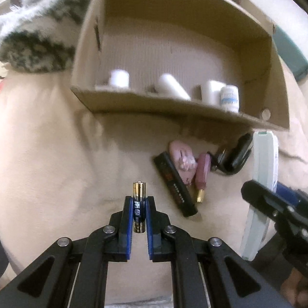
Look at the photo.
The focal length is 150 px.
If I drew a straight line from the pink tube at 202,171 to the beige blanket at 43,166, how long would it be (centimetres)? 19.5 cm
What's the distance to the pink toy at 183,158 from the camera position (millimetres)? 182 mm
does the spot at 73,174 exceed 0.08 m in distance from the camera Yep
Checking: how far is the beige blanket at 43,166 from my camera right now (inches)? 5.4 in
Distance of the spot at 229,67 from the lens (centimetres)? 22.9 cm
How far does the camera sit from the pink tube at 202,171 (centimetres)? 18.6 cm
